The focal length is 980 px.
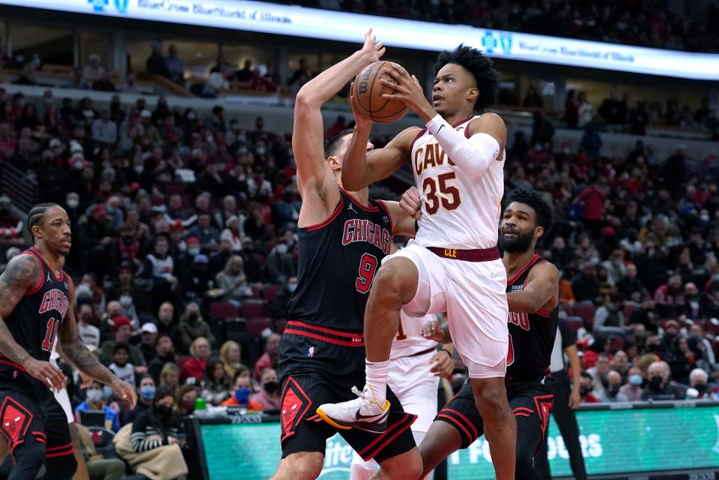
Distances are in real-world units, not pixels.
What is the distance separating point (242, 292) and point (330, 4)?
12.5 metres

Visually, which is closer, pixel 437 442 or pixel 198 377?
pixel 437 442

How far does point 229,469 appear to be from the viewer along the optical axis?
29.5 ft

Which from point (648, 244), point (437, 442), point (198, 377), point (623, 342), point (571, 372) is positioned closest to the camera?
point (437, 442)

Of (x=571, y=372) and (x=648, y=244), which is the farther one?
(x=648, y=244)

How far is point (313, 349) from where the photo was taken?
5.14 m

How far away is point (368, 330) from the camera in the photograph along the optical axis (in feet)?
16.4

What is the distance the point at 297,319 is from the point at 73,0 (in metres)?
18.3

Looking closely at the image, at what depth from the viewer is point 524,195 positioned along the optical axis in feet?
22.6

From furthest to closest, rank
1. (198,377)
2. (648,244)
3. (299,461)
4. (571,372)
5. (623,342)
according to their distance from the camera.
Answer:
(648,244) → (623,342) → (198,377) → (571,372) → (299,461)

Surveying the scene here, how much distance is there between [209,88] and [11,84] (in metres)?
4.83

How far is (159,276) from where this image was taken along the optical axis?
15.0 meters

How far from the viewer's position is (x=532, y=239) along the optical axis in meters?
6.84

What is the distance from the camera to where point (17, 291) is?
671 cm

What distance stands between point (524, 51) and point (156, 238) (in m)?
15.9

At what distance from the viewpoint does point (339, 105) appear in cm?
2695

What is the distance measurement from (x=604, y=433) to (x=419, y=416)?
470 centimetres

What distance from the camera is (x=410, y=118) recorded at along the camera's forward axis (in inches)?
1049

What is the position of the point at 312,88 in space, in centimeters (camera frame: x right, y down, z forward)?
(-26, -83, 541)

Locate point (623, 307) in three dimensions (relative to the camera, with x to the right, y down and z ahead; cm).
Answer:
(515, 132, 1912)

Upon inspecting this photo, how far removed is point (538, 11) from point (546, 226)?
25147 mm

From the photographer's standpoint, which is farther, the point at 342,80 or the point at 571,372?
the point at 571,372

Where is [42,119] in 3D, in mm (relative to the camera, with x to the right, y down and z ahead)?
(-6525, -2473, 20188)
